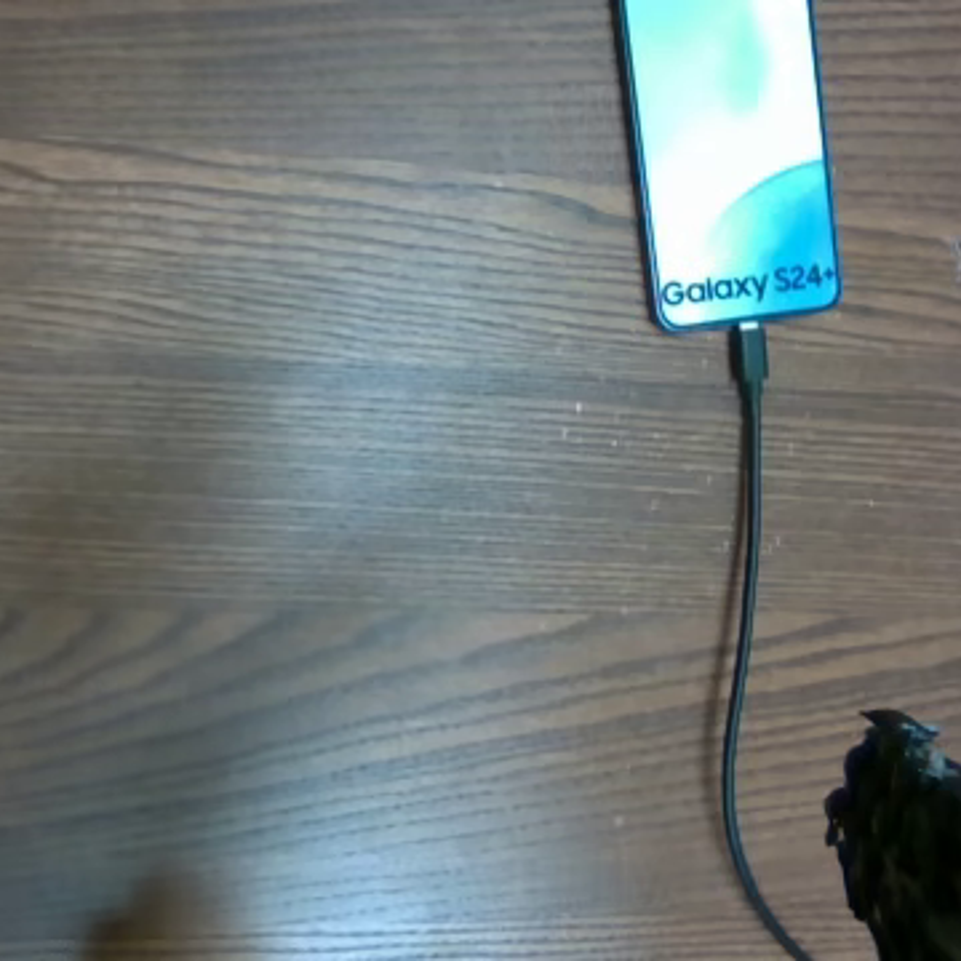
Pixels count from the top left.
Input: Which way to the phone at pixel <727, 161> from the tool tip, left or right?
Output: right
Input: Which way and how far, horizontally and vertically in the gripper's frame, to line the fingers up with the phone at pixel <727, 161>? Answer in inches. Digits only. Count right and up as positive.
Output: 5.2, 1.5
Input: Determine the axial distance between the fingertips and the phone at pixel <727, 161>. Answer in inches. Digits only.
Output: 10.8
